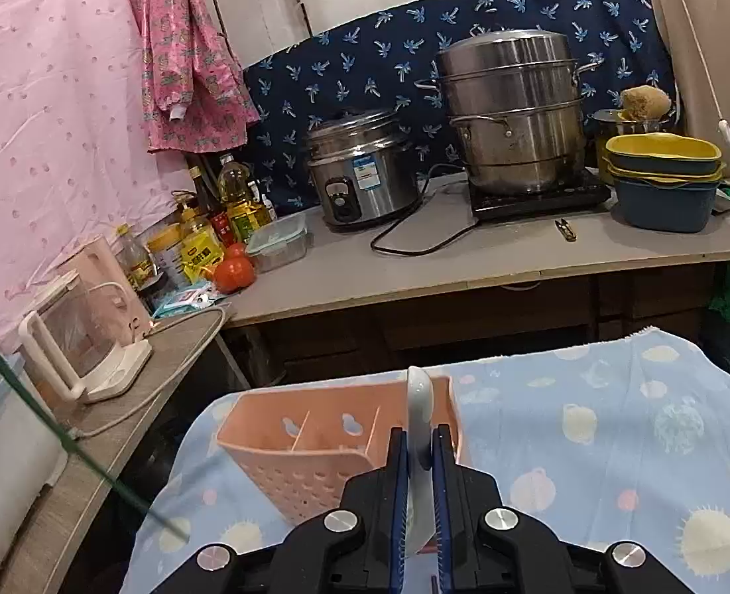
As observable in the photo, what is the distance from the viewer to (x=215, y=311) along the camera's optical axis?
0.778 metres

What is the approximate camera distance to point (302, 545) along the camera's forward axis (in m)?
0.061

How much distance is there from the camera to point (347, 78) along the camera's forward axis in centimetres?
104.6

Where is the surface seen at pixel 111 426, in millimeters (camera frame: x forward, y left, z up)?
(542, 413, -189)

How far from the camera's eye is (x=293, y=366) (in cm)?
98.2

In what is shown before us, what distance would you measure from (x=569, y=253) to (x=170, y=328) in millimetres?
772

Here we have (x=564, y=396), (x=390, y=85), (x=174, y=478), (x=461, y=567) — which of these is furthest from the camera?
(x=390, y=85)

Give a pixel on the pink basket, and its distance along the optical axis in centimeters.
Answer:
(313, 458), 25.5 centimeters

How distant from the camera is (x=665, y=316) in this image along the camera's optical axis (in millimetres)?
683

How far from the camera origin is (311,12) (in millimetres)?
1054

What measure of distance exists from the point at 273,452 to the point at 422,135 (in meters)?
1.037

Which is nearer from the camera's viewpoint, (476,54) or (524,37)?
(524,37)

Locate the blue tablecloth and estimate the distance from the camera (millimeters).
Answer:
(618, 478), 281 millimeters

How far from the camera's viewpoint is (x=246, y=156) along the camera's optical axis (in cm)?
127.0

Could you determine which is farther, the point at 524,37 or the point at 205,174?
the point at 205,174

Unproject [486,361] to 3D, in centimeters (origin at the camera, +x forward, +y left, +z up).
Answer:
(50.4, -15.5, -8.1)

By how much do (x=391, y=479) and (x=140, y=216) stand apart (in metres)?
1.209

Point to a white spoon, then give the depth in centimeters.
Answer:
(420, 418), 10.4 centimeters

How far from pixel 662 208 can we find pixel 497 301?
35.8 cm

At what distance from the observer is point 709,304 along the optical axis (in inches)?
24.95
